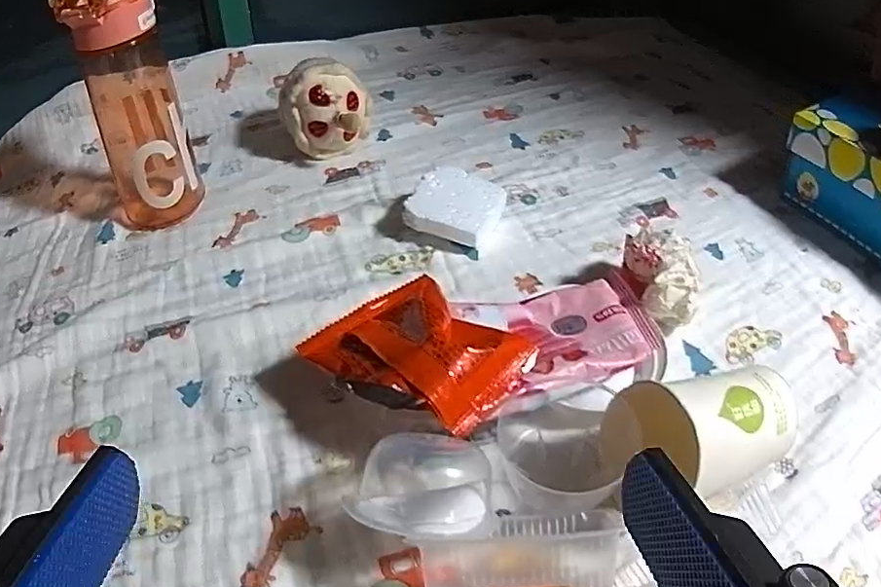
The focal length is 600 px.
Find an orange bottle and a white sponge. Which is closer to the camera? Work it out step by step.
Orange bottle: pixel (108, 8), depth ≈ 35.4 cm
White sponge: pixel (454, 205), depth ≈ 41.8 cm
Comparison: 35.4 < 41.8
Answer: orange bottle
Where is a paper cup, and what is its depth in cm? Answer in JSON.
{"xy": [729, 425], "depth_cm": 21.4}
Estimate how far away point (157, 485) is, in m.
0.292
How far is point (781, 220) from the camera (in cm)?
41.3
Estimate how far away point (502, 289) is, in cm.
38.5
